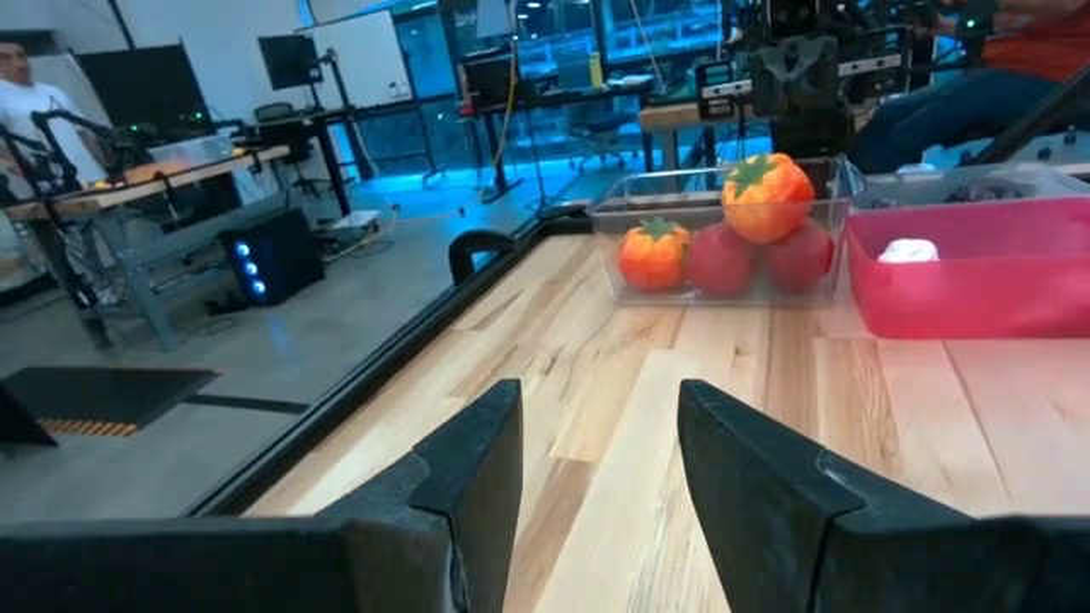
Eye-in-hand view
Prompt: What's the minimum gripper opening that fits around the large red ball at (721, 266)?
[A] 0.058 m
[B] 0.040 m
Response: [A]

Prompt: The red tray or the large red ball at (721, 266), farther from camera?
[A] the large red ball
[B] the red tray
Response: [A]

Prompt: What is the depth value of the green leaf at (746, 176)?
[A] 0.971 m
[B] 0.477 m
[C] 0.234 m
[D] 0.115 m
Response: [B]

